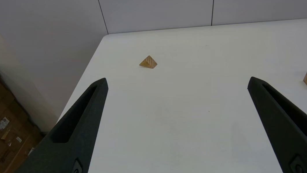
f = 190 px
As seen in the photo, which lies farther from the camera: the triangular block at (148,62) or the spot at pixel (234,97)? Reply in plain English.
It's the triangular block at (148,62).

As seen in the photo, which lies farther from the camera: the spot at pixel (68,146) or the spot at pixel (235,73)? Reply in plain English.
It's the spot at pixel (235,73).

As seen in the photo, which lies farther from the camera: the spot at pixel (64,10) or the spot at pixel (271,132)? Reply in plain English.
It's the spot at pixel (64,10).

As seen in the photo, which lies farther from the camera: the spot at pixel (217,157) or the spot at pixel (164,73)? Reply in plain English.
It's the spot at pixel (164,73).

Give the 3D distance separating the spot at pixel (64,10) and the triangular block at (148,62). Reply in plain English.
~16.0 inches

